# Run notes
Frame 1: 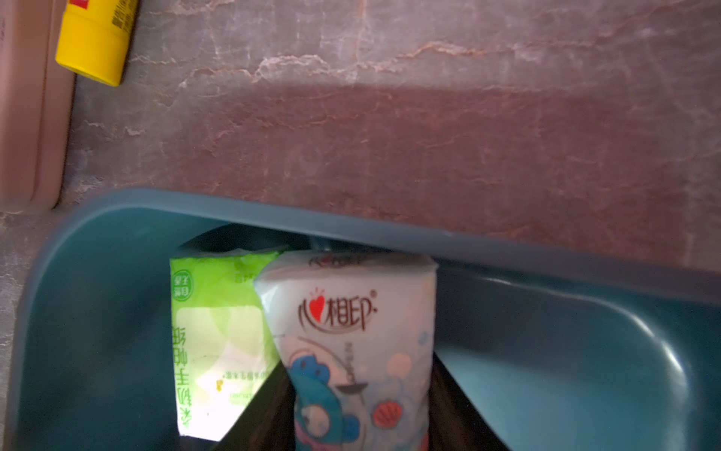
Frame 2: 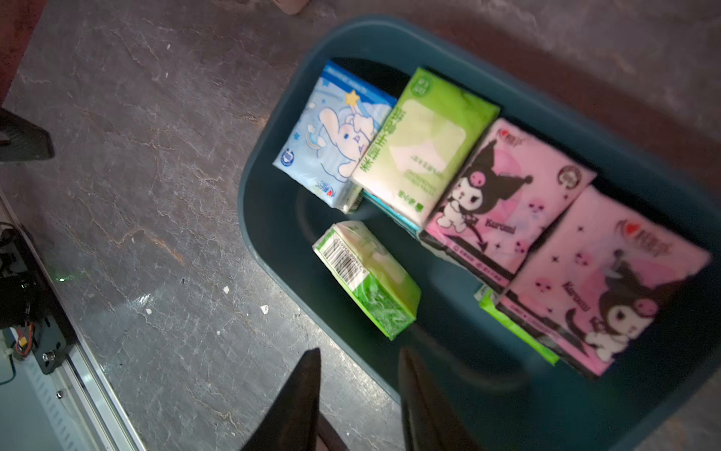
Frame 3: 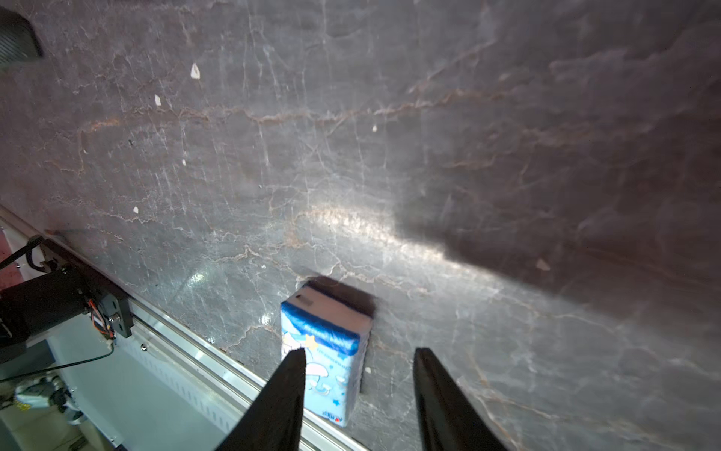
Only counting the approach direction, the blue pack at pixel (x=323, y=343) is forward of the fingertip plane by 3.8 centimeters.
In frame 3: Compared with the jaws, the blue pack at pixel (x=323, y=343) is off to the left.
